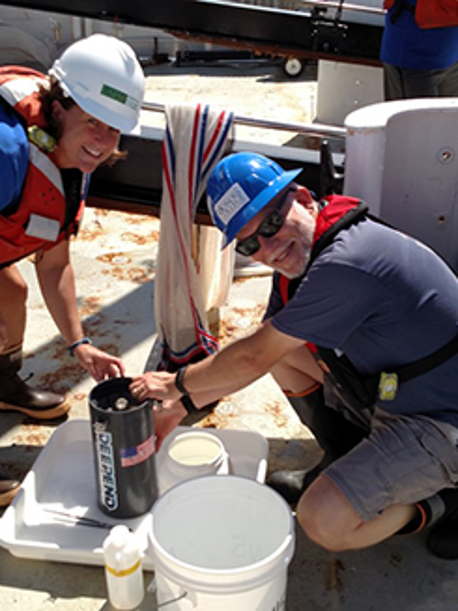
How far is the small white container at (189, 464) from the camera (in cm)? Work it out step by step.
Edge pixels: (157, 461), (229, 461)
Actual size ≈ 26.0 cm
Size in pixels = 229 - 157 = 72 px
Focal length ≈ 760 px
Depth = focal length * actual size / size in pixels = 760 * 26.0 / 72 = 274.4 cm
